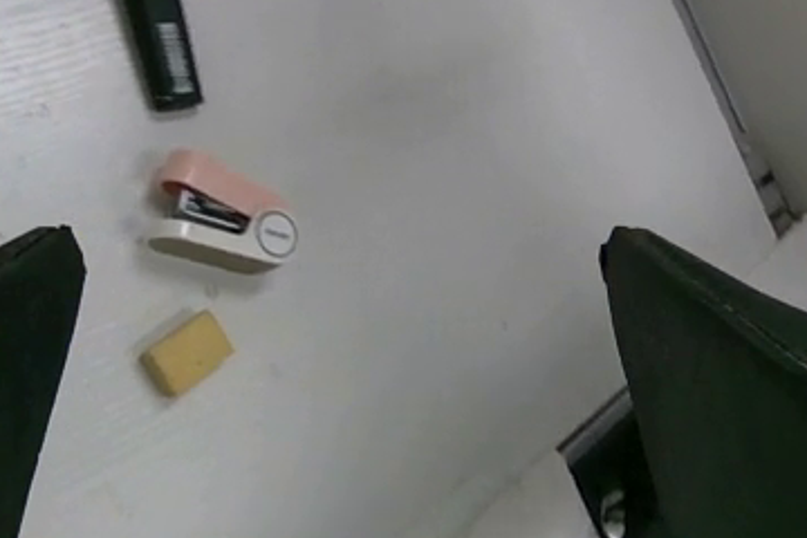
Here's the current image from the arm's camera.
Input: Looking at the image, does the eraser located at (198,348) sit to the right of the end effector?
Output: nope
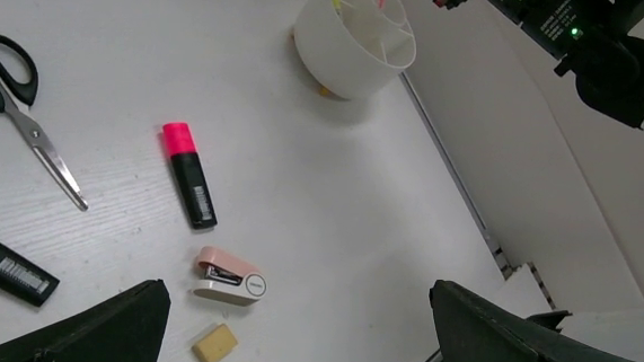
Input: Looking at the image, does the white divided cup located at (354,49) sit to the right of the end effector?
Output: yep
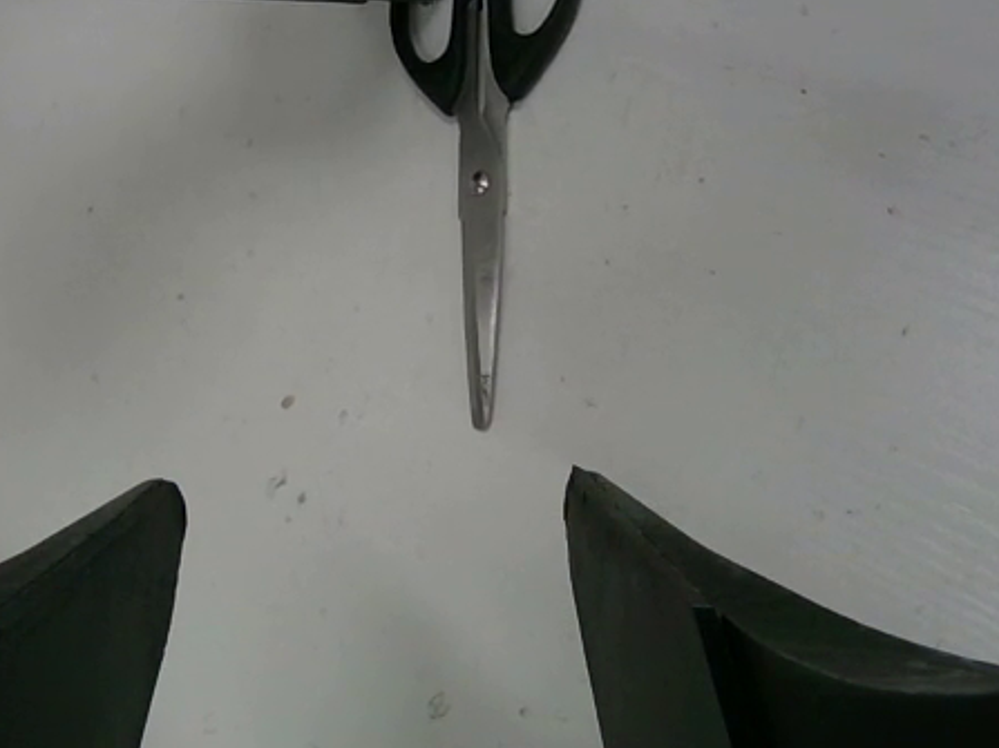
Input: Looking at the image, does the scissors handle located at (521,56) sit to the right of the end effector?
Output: yep
